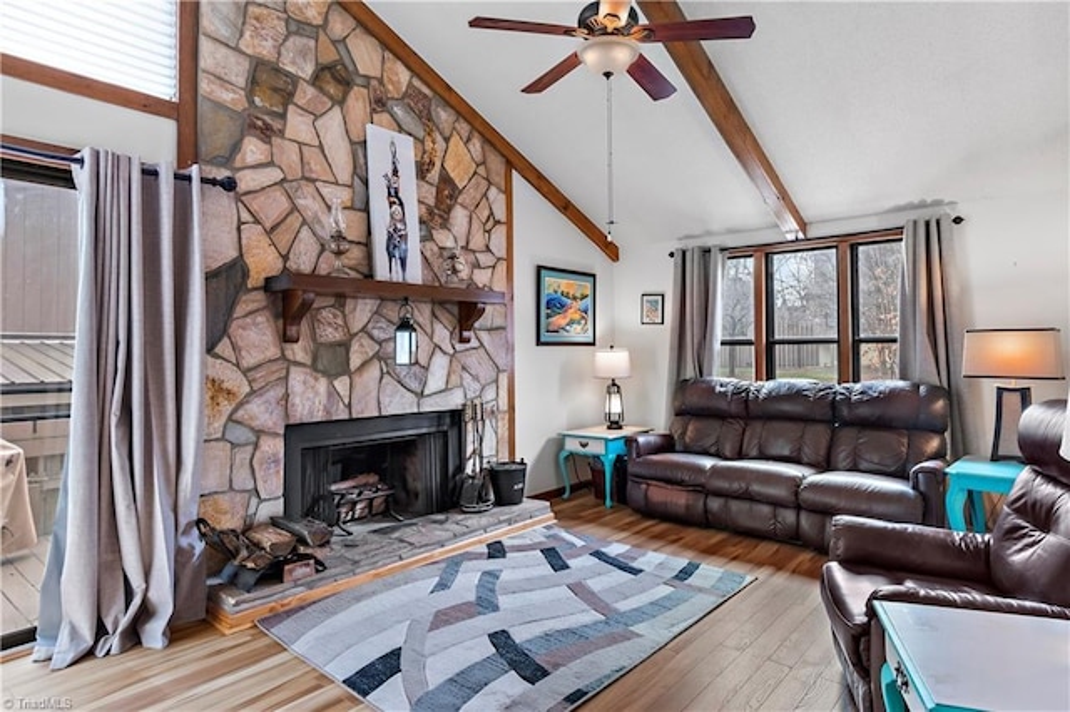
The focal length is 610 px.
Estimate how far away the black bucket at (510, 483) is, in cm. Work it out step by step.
Endpoints: (507, 460), (507, 506)
Physical size ~ 33.2 cm
Apparent size = 506 - 460 = 46 px
Distance = focal length * physical size / apparent size = 610 * 33.2 / 46 = 440.3 cm
